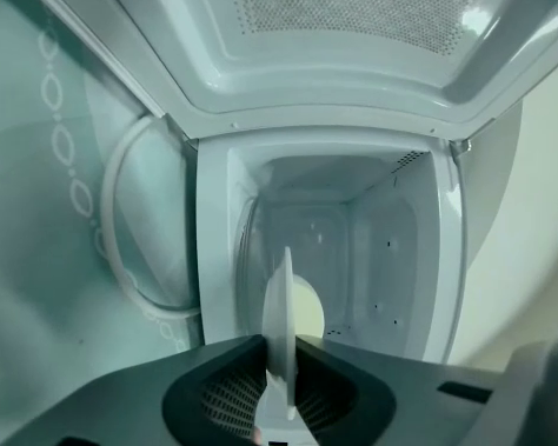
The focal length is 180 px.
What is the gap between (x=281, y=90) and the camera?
100 mm

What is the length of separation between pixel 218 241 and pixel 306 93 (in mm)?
123

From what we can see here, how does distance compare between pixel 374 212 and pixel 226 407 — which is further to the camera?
pixel 374 212

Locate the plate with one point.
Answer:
(281,303)

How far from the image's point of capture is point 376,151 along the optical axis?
14.6 centimetres

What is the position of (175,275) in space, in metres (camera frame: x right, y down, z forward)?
(-0.083, 0.041, 0.126)

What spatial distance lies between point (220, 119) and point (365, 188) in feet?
0.780

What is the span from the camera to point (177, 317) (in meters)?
0.120

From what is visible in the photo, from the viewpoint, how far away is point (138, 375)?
4.0 cm

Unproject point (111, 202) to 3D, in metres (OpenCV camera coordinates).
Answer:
(-0.090, -0.014, 0.076)

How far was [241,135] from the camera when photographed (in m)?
0.140

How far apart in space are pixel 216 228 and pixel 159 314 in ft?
0.257

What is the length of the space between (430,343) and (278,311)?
0.514 ft

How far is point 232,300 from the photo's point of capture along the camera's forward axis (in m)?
0.135

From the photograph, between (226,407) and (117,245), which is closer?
(226,407)

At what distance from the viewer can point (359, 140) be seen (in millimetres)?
137

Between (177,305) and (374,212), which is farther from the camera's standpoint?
(374,212)

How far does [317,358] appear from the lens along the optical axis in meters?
0.064
